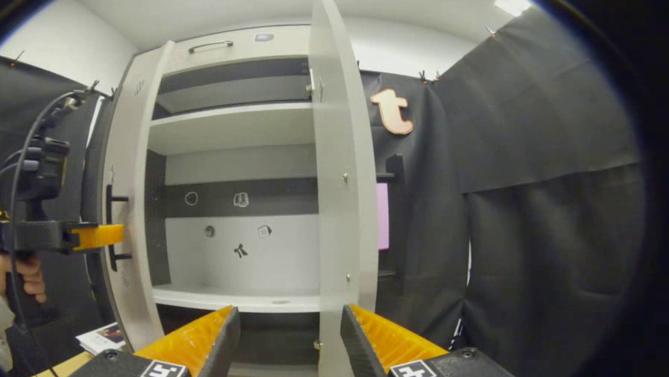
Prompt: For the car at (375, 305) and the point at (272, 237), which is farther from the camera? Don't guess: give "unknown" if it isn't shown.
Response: unknown

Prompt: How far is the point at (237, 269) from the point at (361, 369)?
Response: Estimated: 26.9 inches.

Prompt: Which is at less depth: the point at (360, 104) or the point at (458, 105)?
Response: Pretty sure it's the point at (360, 104).

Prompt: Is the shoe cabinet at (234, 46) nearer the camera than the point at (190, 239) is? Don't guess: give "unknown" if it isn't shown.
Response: yep

